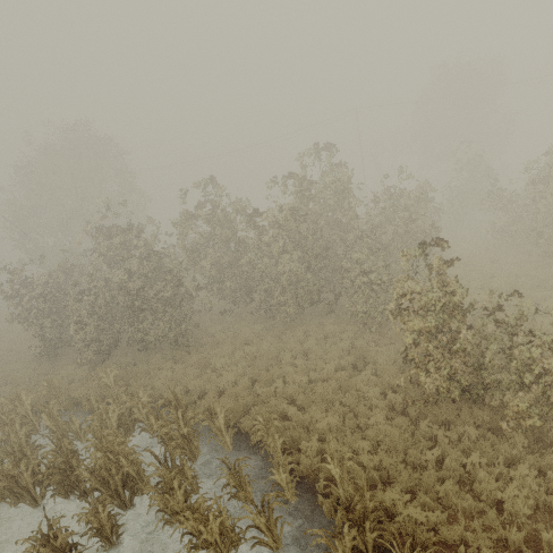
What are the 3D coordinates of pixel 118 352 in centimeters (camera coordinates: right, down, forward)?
(-750, 374, 1796)

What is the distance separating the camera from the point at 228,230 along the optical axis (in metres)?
17.5

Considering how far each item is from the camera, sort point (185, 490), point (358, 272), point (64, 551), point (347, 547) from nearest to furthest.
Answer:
1. point (347, 547)
2. point (64, 551)
3. point (185, 490)
4. point (358, 272)

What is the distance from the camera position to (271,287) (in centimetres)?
1711

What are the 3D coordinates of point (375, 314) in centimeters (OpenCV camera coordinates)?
(391, 151, 1378)

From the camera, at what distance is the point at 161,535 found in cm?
832

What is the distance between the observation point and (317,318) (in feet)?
55.1

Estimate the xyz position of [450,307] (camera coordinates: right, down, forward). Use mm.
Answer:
(4085, 743, 8118)

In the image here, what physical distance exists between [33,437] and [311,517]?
1122 cm

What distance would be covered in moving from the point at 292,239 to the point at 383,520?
11167mm

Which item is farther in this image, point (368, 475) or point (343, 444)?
point (343, 444)

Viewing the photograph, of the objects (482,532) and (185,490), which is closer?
(482,532)

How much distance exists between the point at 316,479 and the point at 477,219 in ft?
87.7

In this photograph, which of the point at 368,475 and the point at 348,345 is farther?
the point at 348,345

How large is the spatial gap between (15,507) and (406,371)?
475 inches

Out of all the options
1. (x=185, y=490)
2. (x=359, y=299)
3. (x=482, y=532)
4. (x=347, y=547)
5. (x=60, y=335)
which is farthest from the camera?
(x=60, y=335)

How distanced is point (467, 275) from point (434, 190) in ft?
15.6

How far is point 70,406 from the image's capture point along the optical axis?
1462 centimetres

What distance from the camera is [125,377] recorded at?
14.8 m

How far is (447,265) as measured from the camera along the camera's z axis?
888 centimetres

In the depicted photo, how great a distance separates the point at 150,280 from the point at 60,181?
67.2 feet

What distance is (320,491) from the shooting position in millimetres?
7961
